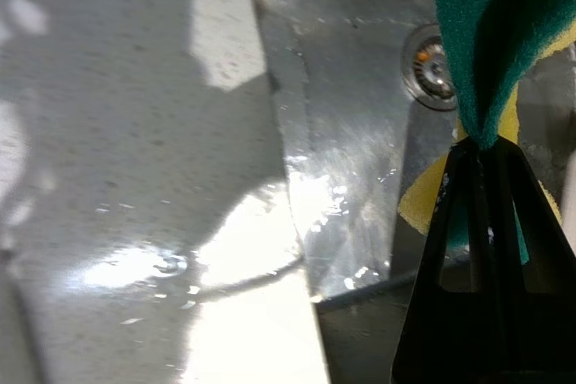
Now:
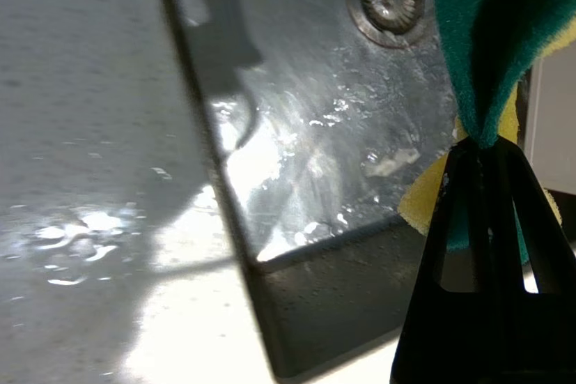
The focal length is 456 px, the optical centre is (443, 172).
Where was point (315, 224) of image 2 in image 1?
[364, 270]
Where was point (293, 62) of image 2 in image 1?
[353, 122]
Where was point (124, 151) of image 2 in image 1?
[231, 198]
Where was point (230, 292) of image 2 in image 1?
[304, 324]
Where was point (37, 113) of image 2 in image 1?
[172, 166]
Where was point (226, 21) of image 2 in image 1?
[299, 86]
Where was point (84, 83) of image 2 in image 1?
[208, 143]
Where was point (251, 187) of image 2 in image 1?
[310, 233]
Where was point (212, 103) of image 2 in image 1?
[282, 157]
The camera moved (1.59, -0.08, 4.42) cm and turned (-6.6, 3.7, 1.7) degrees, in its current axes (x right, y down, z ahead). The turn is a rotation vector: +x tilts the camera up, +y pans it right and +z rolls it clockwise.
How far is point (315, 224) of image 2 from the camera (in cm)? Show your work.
Same point in image 1: (364, 270)
Lens distortion: small
Without the rotation = (364, 270) rotated by (6.6, -3.7, -1.7) degrees = (337, 220)
Disparity in x = 337 - 315 = 22 px
Pixels from centre = 337 - 443 = -106 px
Depth = (focal length * move right - pixels from centre * move ahead) / disparity = (456 * 1.59 - (-106) * 4.42) / 22 = (725.04 - (-468.52)) / 22 = 1193.56 / 22 = 54.3 cm
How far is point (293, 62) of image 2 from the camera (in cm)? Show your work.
Same point in image 1: (353, 122)
Lens distortion: small
Without the rotation = (353, 122) rotated by (6.6, -3.7, -1.7) degrees = (318, 70)
Disparity in x = 318 - 293 = 25 px
Pixels from centre = 318 - 443 = -125 px
Depth = (focal length * move right - pixels from centre * move ahead) / disparity = (456 * 1.59 - (-125) * 4.42) / 25 = (725.04 - (-552.5)) / 25 = 1277.54 / 25 = 51.1 cm
